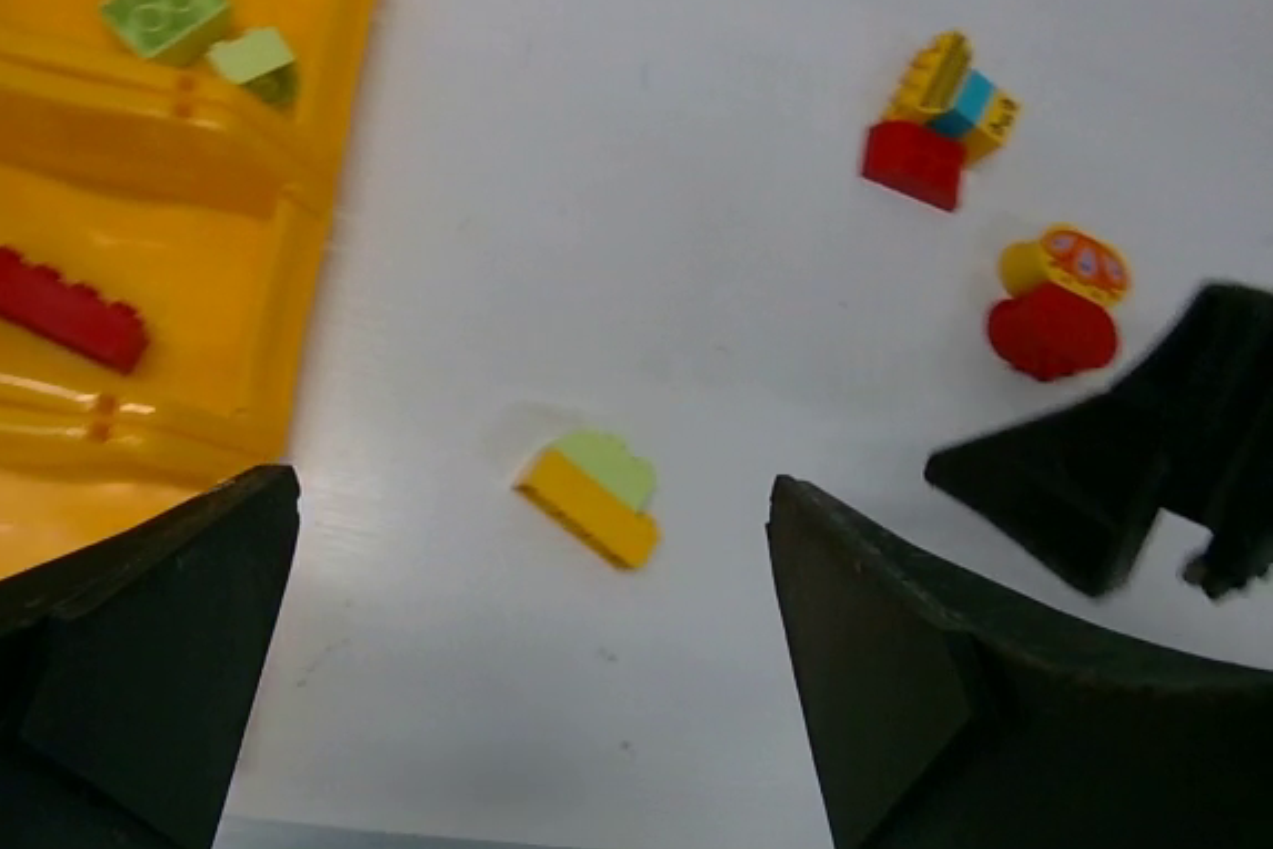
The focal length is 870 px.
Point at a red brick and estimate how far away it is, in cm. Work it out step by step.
Position in the image: (49, 309)
Edges: (41, 336), (68, 280)
Size in pixels = sqrt((68 - 41)^2 + (336 - 280)^2) = 62 px
True size ≈ 2.4 cm
Distance from the camera = focal length * true size / size in pixels = 870 * 2.4 / 62 = 33.7 cm
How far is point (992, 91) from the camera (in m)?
0.48
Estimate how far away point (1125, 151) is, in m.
0.55
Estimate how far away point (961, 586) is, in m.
0.09
